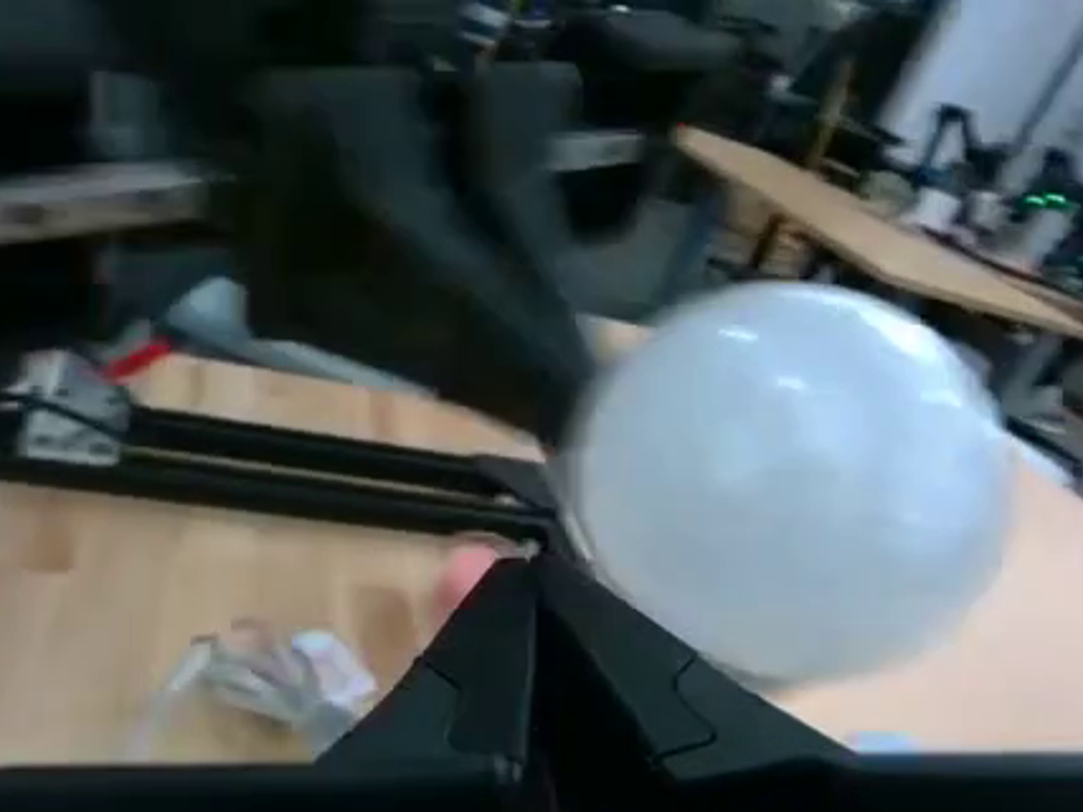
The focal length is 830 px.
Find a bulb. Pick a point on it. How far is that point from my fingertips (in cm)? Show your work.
Where the fingertips would meet: at (548, 594), depth ≈ 10.9 cm
Bulb: at (787, 447), depth ≈ 11.1 cm
Ahead = object depth − fingertip depth = 11.1 − 10.9 = 0.2 cm
Right of the fingertips ≈ 3.2 cm
Down from the fingertips ≈ -1.9 cm
Total distance = √(ahead² + right² + down²) = √(0.2² + 3.2² + (-1.9)²) = 3.7 cm
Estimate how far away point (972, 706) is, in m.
0.574
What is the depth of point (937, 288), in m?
2.267
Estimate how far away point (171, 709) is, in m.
0.387
